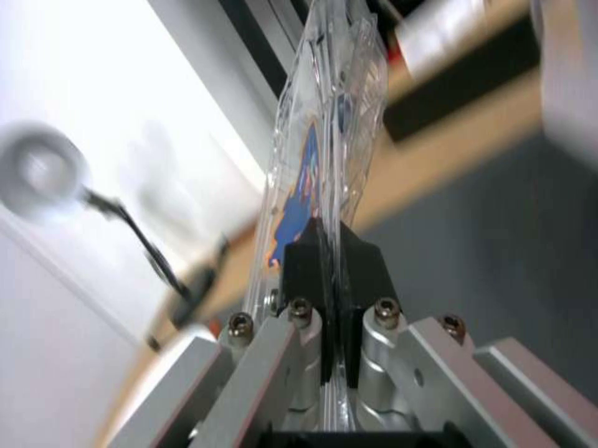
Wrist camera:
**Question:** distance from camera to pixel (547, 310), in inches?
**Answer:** About 9.3 in.

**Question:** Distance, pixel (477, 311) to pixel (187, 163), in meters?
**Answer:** About 0.639 m.

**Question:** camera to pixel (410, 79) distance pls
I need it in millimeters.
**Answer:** About 467 mm.

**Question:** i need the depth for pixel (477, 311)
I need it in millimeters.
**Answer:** About 274 mm.

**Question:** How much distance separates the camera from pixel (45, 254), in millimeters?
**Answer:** About 1043 mm.

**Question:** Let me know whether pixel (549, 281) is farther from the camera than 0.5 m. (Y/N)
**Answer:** N.

